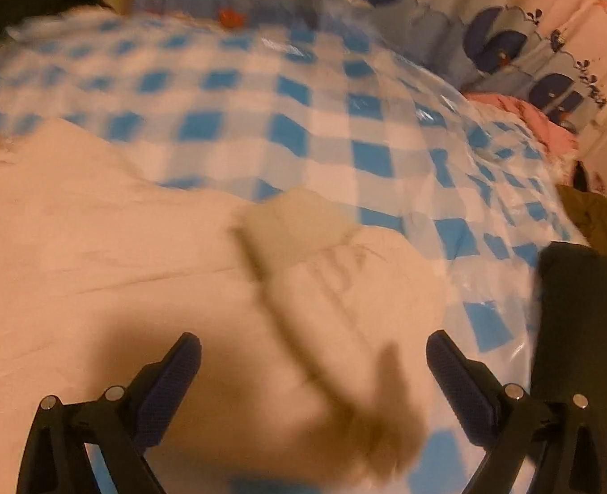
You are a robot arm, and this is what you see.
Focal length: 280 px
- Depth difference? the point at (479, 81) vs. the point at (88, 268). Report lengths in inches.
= 18.4
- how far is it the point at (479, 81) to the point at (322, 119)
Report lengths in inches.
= 26.6
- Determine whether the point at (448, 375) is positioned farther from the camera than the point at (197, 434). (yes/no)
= no
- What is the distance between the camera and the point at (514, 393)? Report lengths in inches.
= 2.2
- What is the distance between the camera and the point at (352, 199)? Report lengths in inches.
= 12.6
